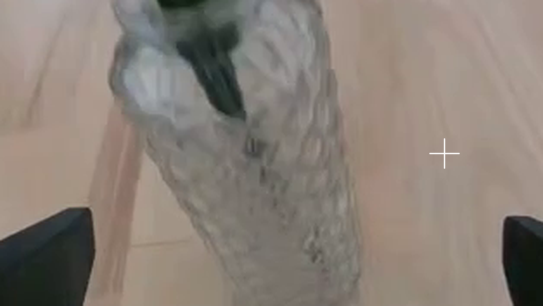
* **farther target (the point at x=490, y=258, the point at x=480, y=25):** point at x=480, y=25
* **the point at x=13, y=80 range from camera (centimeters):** 33.0
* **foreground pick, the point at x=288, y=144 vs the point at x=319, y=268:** point at x=288, y=144
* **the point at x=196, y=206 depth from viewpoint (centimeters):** 14.6
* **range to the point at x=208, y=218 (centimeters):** 14.9
